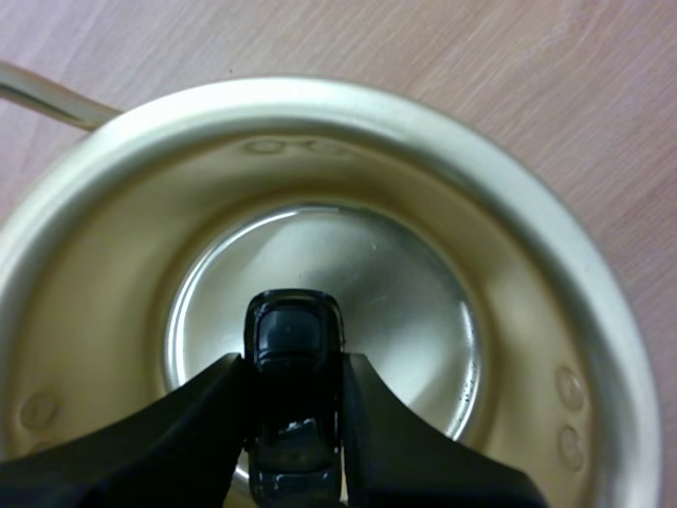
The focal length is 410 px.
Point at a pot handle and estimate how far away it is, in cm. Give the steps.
Position in the image: (26, 89)
Edges: (48, 116), (61, 85)
Size in pixels = sqrt((61 - 48)^2 + (116 - 85)^2) = 34 px
True size: about 1.3 cm
Distance from the camera = focal length * true size / size in pixels = 410 * 1.3 / 34 = 15.7 cm
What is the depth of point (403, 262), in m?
0.147
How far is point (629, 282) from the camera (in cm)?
14.4
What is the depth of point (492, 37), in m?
0.139
